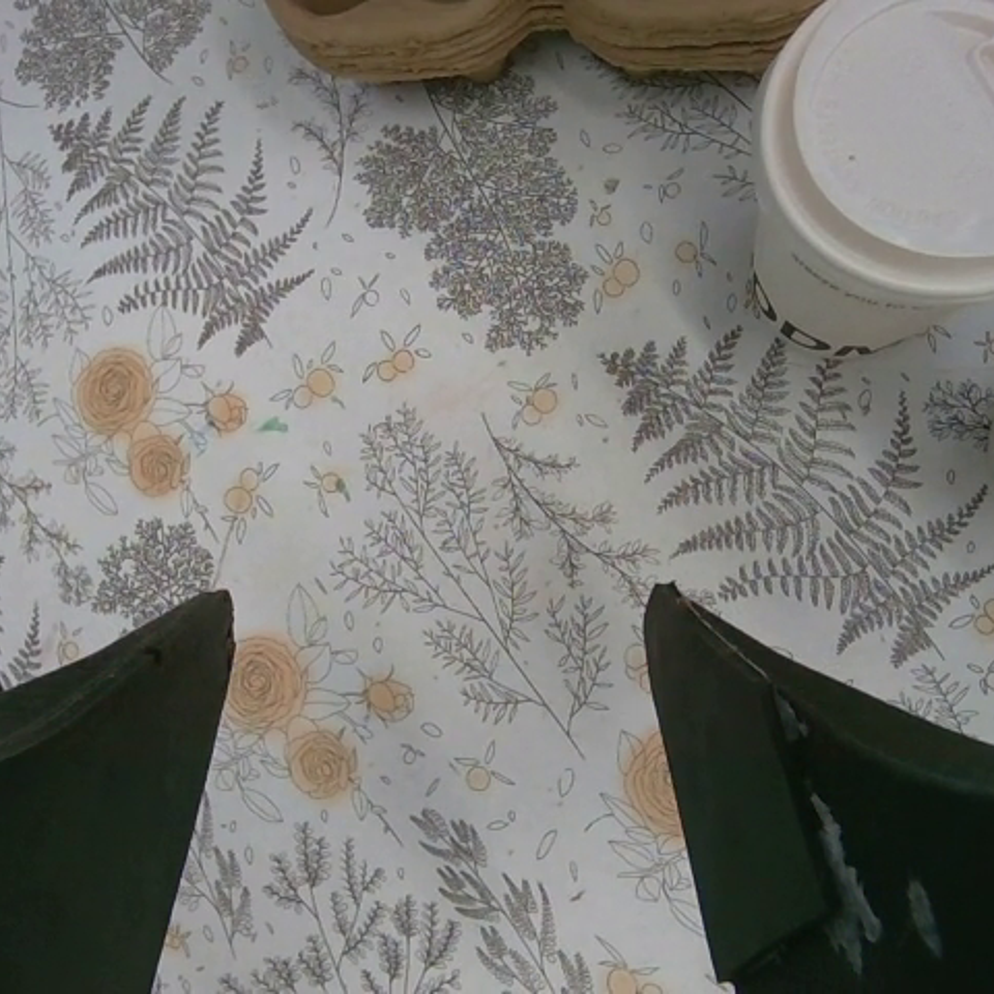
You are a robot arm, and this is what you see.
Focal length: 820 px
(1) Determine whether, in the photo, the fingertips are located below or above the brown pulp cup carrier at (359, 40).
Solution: below
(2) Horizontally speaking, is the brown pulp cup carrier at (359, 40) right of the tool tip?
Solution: no
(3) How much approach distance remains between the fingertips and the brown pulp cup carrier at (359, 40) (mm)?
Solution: approximately 227 mm
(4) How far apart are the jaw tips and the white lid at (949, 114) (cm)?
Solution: approximately 17.1 cm
